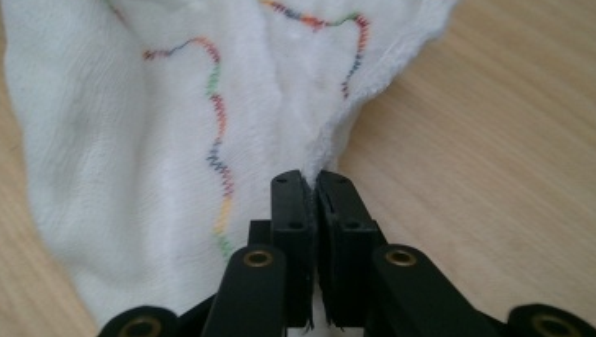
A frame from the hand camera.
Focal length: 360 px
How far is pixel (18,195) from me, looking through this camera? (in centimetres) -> About 14.4 cm from the camera.
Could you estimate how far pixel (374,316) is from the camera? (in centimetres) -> I'd estimate 7.3 cm.
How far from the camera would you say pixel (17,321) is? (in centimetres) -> Its depth is about 12.6 cm.
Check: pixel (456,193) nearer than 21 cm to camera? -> Yes.
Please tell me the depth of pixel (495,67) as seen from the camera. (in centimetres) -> I'd estimate 18.1 cm.
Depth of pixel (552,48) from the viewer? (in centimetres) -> It's 18.8 cm away.
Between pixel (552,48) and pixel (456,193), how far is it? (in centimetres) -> roughly 10.1 cm
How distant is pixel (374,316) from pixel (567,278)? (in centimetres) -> That's roughly 11.5 cm.
